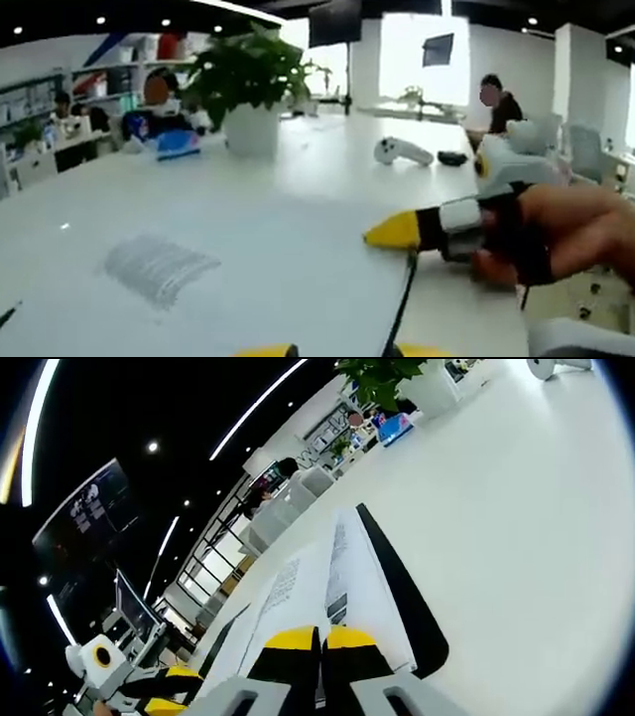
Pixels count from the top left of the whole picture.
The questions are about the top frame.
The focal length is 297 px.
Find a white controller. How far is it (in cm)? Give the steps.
Position in the image: (403, 152)
Edge pixels: (373, 150), (430, 152)
Size in the image = sqrt((430 - 373)**2 + (152 - 150)**2) = 57 px
True size ~ 12.6 cm
Distance from the camera = focal length * true size / size in the image = 297 * 12.6 / 57 = 65.7 cm
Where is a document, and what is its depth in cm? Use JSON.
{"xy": [172, 302], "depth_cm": 18.7}
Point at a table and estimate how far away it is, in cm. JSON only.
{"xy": [326, 169], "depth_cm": 56.7}
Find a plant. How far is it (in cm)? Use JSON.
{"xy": [245, 69], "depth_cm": 57.3}
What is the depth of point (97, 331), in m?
0.15
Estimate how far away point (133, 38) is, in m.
3.60
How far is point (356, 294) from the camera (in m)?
0.21
